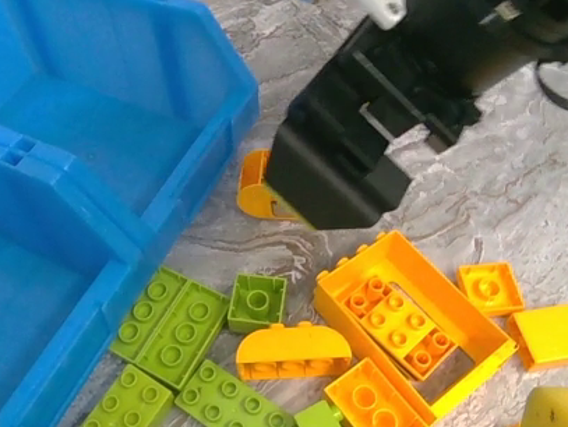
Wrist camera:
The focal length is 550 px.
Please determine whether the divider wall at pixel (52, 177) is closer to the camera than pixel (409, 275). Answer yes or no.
yes
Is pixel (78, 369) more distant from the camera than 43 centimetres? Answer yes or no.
no
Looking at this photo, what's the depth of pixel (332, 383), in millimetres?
302 millimetres
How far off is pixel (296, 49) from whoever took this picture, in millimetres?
497 millimetres
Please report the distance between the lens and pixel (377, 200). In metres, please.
0.239 metres
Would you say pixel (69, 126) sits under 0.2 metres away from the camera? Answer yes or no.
no
